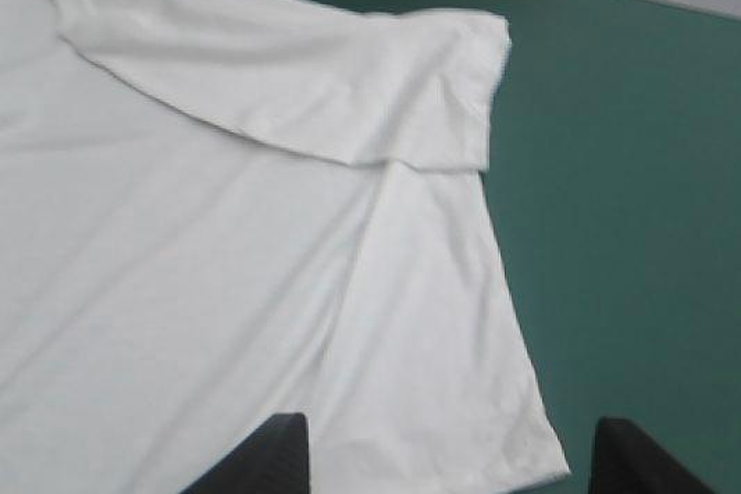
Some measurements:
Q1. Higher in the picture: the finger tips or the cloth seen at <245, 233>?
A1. In the picture, the cloth seen at <245, 233> appears higher than the finger tips.

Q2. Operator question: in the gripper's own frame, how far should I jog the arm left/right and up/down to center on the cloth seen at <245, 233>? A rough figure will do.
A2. Move the gripper 15 cm to the left and 7 cm down.

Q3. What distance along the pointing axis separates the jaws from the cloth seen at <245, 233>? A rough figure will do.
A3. The cloth seen at <245, 233>: 38 cm.

